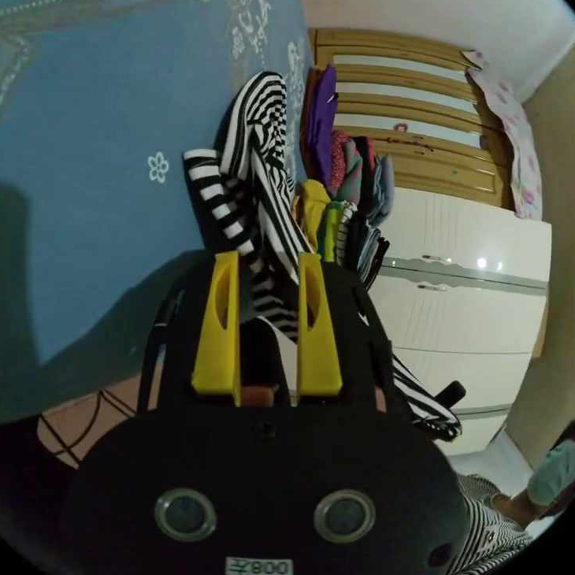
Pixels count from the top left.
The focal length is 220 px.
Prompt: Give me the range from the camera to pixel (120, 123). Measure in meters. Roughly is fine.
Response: Around 0.09 m.

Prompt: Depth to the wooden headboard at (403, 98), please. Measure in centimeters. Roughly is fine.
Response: Its depth is about 132 cm.

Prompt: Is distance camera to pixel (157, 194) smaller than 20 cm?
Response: Yes

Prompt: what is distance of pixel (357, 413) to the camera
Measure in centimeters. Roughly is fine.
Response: 6 cm from the camera.

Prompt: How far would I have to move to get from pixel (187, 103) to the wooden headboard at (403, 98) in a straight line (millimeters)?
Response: Around 2155 mm.

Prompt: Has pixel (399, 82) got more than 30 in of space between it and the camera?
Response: Yes

